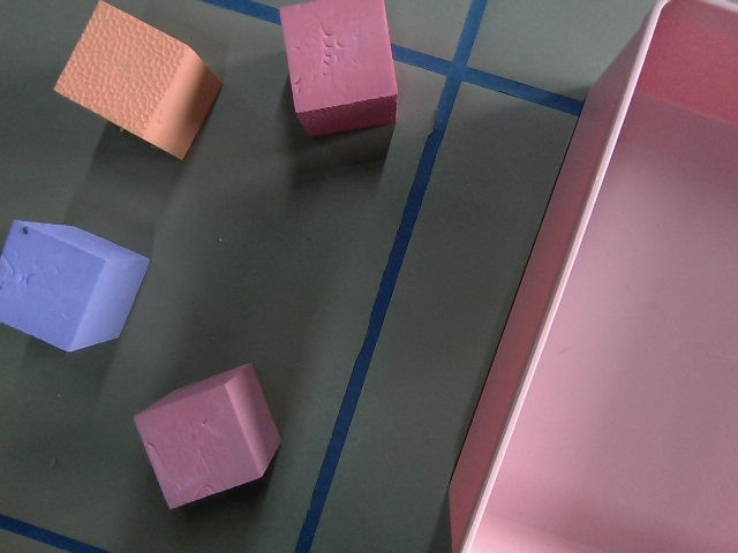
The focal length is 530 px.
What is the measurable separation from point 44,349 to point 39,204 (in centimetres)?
10.2

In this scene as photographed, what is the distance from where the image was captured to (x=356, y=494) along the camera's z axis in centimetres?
36.7

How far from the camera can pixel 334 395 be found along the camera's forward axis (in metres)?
0.366

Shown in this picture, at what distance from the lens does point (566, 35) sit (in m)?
0.354

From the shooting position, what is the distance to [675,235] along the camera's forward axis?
1.159ft

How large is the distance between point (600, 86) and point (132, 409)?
0.373 metres

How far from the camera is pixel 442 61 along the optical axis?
0.358 meters

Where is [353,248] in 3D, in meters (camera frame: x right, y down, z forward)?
(-0.012, -0.018, 0.363)

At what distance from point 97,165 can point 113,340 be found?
122mm

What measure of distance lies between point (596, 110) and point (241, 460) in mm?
290

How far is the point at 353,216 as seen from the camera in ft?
1.189

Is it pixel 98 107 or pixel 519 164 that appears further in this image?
pixel 519 164

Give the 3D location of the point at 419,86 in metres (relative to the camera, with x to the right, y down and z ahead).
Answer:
(0.033, -0.127, 0.359)

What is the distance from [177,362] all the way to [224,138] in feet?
0.517

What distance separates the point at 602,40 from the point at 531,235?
0.450ft

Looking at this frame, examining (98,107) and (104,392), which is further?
(104,392)

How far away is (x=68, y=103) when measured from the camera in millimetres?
368

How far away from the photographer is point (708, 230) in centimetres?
35.2

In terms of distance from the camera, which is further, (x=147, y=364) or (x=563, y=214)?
(x=147, y=364)

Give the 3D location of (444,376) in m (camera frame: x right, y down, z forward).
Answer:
(0.050, 0.069, 0.363)

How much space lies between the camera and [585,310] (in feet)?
1.171
